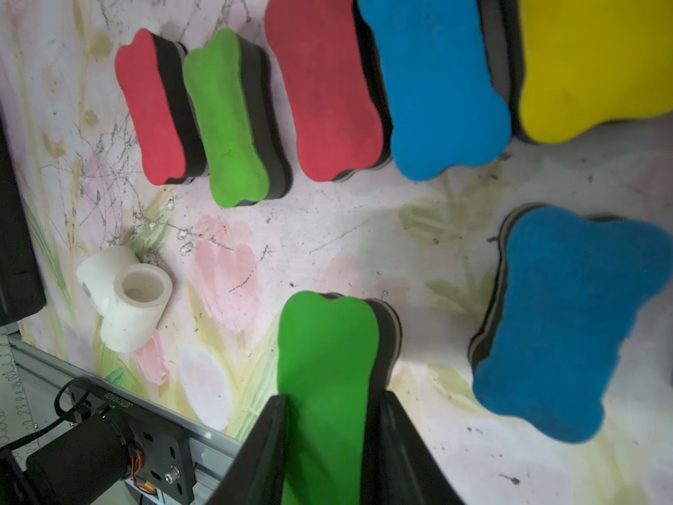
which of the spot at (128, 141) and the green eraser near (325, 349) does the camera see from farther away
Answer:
spot at (128, 141)
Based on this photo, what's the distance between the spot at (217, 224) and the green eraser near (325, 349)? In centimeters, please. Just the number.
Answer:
11.9
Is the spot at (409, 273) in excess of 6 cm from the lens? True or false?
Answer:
True
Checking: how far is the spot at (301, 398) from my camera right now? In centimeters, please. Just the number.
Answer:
9.0
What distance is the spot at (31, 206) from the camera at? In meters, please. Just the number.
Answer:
0.286
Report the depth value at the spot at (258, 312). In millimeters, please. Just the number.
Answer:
176
